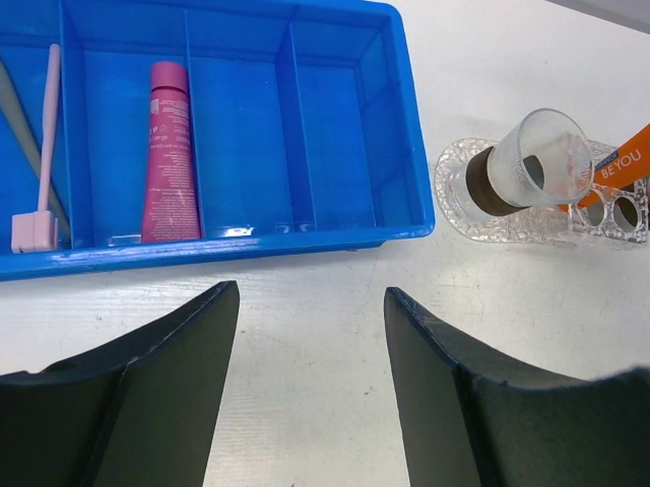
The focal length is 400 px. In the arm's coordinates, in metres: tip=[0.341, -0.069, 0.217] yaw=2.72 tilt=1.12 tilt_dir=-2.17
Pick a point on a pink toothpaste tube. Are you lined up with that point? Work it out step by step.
Pink toothpaste tube: pixel (170, 220)
Going straight down, the gripper lands at: (241, 314)
Gap right in the image ≈ -0.061 m
Gap up in the image ≈ 0.070 m
Image right, in the arm's axes = (cos(yaw), sin(yaw)) = (cos(2.72), sin(2.72)) = (-0.912, 0.409)
Image up, in the arm's axes = (-sin(yaw), cos(yaw)) = (-0.409, -0.912)
Move = gap right × image right + gap up × image up = -0.061 × (-0.912, 0.409) + 0.070 × (-0.409, -0.912) = (0.027, -0.089) m
New position = tip + move = (0.341, -0.069) + (0.027, -0.089) = (0.368, -0.158) m
Distance to move = √(0.027² + (-0.089)²) = 0.093 m
Lined up (within 0.02 m)? 0.093 ≥ 0.02, so no
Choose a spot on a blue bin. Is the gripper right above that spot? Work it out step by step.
Blue bin: pixel (310, 101)
Going straight down, the gripper lands at: (241, 314)
Gap right in the image ≈ 0.054 m
Gap up in the image ≈ 0.202 m
Image right, in the arm's axes = (cos(yaw), sin(yaw)) = (cos(2.72), sin(2.72)) = (-0.912, 0.409)
Image up, in the arm's axes = (-sin(yaw), cos(yaw)) = (-0.409, -0.912)
Move = gap right × image right + gap up × image up = 0.054 × (-0.912, 0.409) + 0.202 × (-0.409, -0.912) = (-0.132, -0.162) m
New position = tip + move = (0.341, -0.069) + (-0.132, -0.162) = (0.209, -0.231) m
Distance to move = √((-0.132)² + (-0.162)²) = 0.209 m
Lined up (within 0.02 m)? 0.209 ≥ 0.02, so no
